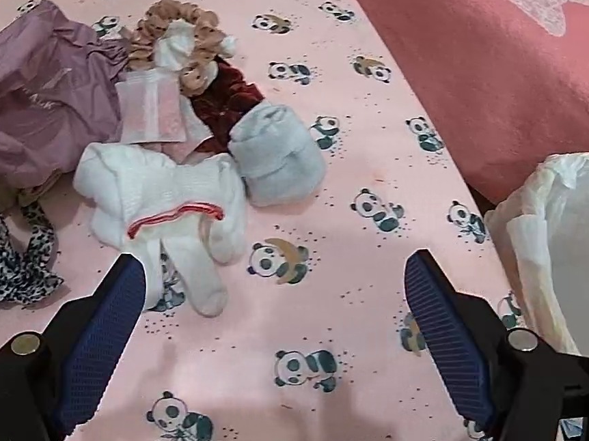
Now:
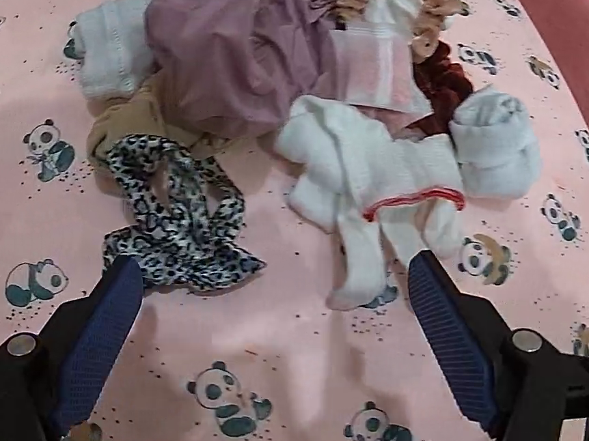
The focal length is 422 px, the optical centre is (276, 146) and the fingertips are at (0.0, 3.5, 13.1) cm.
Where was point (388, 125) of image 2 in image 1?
[171, 154]
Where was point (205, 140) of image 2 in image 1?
[20, 191]
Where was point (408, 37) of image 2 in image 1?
[176, 74]
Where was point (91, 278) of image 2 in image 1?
out of view
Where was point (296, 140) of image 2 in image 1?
[85, 181]
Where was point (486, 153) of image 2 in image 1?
[254, 164]
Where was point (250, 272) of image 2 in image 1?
[52, 286]
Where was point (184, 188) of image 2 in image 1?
out of view
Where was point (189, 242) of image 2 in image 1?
[2, 266]
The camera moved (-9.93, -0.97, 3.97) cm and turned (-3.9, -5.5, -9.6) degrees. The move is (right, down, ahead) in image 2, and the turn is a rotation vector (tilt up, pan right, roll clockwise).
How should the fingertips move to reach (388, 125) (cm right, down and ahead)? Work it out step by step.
Match in image 1: (171, 154)
Lens distortion: small
Without the rotation = (171, 154) rotated by (3.9, 5.5, 9.6) degrees = (215, 111)
Parallax in x = 215 − 388 = -173 px
Pixels from centre = 215 − 276 = -61 px
Depth = (focal length × move right − pixels from centre × move ahead) ÷ parallax = (422 × (-9.93) − (-61) × 3.97) ÷ (-173) = (-4190.46 − (-242.17)) ÷ (-173) = -3948.29 ÷ (-173) = 22.8 cm
Right of the camera ≈ 6.2 cm
Down from the camera ≈ -1.2 cm
Offset = (right, down, depth) − fingertips = (6.2, -1.2, 22.8) − (0.0, 3.5, 13.1) = (6.2, -4.7, 9.7) cm
Would closing now pinch that exact spot? no
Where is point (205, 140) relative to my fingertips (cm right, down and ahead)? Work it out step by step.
Match in image 1: (20, 191)
Lens distortion: too large to triangulate
Estimated depth ≈ 19.5 cm
Right of the camera = (x − centre x) × depth ÷ focal length = (205 − 276) × 19.5 ÷ 422 = -3.3 cm
Down from the camera = (y − centre y) × depth ÷ focal length = (140 − 146) × 19.5 ÷ 422 = -0.3 cm
Offset = (right, down, depth) − fingertips = (-3.3, -0.3, 19.5) − (0.0, 3.5, 13.1) = (-3.3, -3.8, 6.4) cm
Would closing now pinch that exact spot? no
